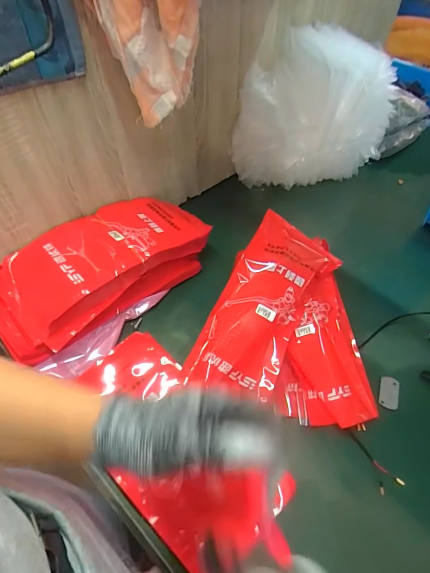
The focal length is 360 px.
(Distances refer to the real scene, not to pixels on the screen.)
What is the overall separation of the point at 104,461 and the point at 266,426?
0.118 meters

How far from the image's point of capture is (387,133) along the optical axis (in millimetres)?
918

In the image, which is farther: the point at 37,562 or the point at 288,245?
the point at 288,245

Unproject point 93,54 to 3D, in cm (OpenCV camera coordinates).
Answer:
(-16.9, -32.3, 50.2)

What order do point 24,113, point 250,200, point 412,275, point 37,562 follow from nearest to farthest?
point 37,562 → point 24,113 → point 412,275 → point 250,200

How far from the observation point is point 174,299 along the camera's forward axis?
0.875 metres

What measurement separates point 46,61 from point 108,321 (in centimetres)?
38.4

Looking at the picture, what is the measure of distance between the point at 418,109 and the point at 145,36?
0.836m

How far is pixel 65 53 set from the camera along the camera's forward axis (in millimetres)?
493

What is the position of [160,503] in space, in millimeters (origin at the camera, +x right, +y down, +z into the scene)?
(-68, 275, 457)

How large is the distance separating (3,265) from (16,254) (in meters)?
0.028

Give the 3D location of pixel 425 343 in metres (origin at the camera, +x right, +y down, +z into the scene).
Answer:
(0.367, 0.099, 0.628)

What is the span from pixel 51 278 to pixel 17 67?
0.969 feet

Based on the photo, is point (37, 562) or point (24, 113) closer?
point (37, 562)

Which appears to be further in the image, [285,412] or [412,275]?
[412,275]

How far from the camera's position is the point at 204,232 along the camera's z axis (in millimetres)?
675

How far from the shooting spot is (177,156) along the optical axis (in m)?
0.730

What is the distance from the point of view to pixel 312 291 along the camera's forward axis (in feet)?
1.968

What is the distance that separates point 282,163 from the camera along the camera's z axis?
0.811 metres

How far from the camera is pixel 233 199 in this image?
0.879 m

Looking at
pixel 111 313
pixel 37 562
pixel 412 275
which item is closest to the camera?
pixel 37 562

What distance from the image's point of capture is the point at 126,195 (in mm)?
700

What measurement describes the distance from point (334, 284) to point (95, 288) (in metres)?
0.395
